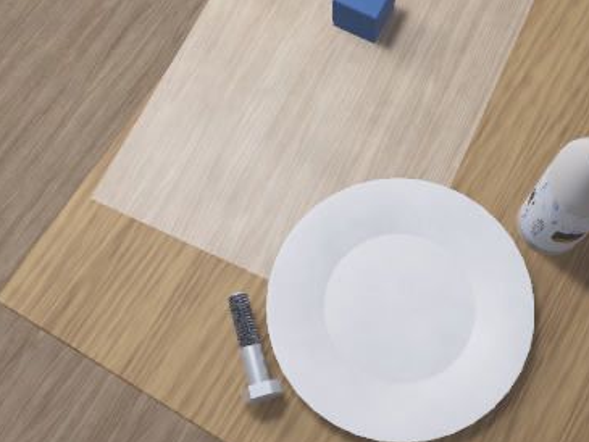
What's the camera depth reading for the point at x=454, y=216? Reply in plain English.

About 29.2 in.

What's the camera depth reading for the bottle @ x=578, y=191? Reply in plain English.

About 23.6 in.

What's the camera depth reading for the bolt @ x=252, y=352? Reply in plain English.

About 27.6 in.

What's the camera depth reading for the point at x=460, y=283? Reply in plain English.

About 28.8 in.

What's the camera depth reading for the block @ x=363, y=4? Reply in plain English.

About 30.5 in.

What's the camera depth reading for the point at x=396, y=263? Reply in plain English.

About 29.1 in.

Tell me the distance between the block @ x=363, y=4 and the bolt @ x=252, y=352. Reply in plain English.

I'd say 13.9 in.

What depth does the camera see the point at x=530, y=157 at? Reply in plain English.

The point at x=530, y=157 sits about 30.3 in away.

